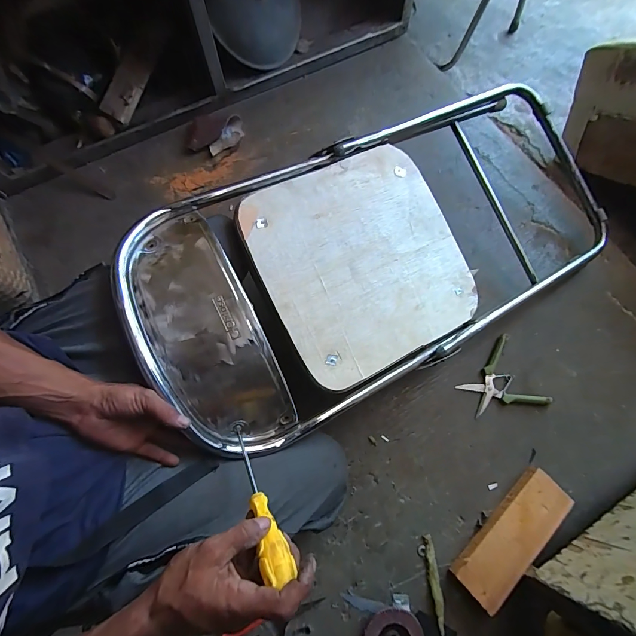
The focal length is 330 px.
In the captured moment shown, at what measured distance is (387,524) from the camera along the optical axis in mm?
595

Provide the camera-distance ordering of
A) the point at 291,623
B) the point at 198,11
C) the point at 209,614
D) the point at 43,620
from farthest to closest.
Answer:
the point at 198,11 → the point at 291,623 → the point at 43,620 → the point at 209,614

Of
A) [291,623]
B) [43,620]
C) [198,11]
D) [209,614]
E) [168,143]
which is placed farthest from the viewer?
[168,143]

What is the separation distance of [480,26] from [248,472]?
1.80 metres

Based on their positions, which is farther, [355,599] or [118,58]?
[118,58]

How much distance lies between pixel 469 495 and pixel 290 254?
0.55 meters

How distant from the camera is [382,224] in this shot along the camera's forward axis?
61.7 centimetres

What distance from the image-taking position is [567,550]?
52.9 cm

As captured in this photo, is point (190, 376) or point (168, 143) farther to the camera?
point (168, 143)

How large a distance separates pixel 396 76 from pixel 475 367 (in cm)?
90.6

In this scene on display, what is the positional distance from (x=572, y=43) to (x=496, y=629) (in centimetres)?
187.0

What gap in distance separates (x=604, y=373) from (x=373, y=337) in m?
0.50

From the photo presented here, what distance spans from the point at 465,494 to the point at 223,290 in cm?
56.3

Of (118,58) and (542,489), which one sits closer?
(542,489)

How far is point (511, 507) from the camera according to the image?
0.58 m

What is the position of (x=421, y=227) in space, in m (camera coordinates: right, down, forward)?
(0.199, -0.174, 0.640)

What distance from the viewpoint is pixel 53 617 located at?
362 millimetres

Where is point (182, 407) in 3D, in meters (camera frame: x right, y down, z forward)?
(-0.184, 0.122, 0.452)

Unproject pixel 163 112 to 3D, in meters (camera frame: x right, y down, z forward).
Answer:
(-0.398, -0.530, 0.860)

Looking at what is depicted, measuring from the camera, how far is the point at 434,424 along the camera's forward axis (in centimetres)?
65.4

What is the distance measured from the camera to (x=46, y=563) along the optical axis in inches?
12.99

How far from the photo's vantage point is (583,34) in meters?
1.34

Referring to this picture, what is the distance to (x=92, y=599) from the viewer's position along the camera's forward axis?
38.4 centimetres
